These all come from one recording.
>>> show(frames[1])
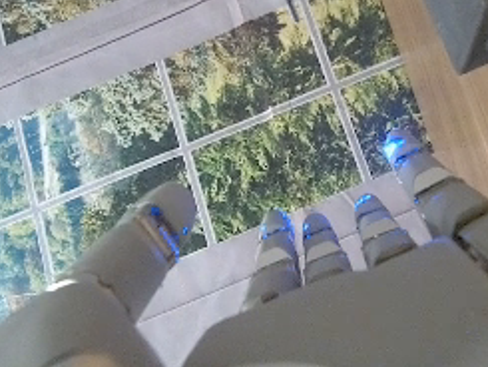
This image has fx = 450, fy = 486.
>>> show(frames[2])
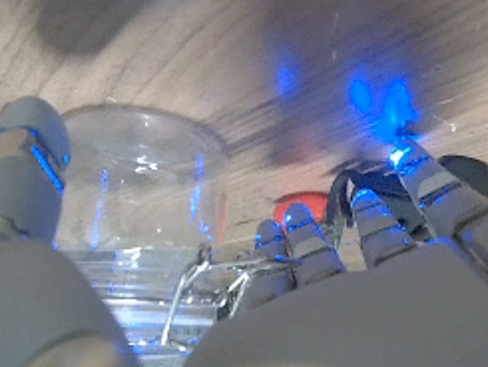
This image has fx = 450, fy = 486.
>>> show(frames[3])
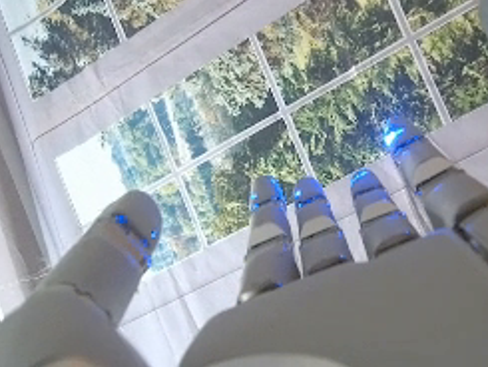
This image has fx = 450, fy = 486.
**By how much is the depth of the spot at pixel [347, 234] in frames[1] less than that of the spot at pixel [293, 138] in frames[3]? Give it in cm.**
12.6 centimeters

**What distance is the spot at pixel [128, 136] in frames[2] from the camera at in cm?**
17.4 centimeters

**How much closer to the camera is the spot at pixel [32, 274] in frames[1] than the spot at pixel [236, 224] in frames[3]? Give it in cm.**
9.2 centimeters

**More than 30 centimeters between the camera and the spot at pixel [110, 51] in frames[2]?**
No

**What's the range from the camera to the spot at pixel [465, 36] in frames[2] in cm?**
12.5 centimeters

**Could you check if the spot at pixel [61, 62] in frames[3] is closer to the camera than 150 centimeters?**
Yes

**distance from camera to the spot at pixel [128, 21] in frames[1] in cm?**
59.9 centimeters

